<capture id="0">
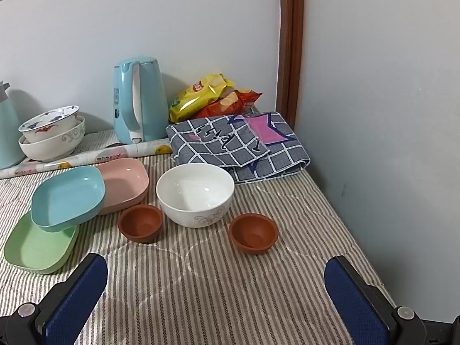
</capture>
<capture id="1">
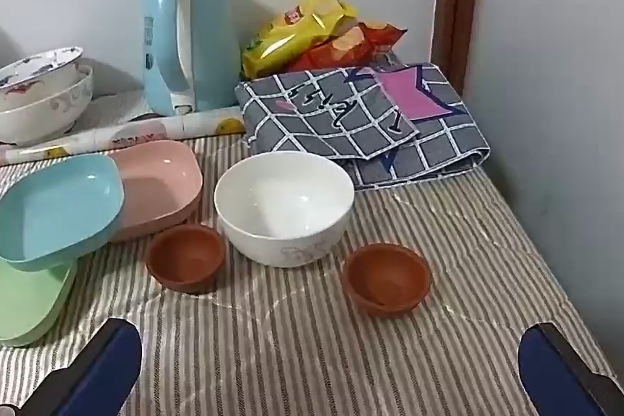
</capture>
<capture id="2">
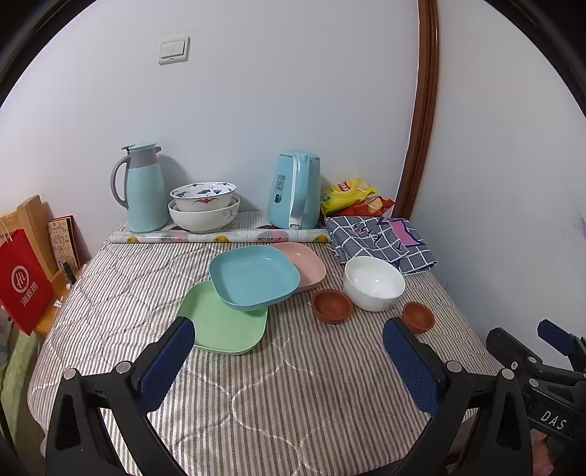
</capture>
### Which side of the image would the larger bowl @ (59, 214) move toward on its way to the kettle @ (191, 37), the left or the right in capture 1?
Right

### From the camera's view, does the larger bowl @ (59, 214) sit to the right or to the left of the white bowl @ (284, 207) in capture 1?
Left

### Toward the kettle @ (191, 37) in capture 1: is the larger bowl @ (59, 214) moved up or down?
Up

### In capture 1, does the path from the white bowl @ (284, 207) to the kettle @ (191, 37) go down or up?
Up

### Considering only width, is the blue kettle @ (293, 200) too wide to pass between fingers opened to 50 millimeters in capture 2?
Yes

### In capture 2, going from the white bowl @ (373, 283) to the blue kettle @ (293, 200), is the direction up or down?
Up

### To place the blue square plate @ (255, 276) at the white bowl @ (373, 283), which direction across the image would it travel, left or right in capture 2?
Right

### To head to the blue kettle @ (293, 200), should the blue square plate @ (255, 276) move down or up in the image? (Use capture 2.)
Up

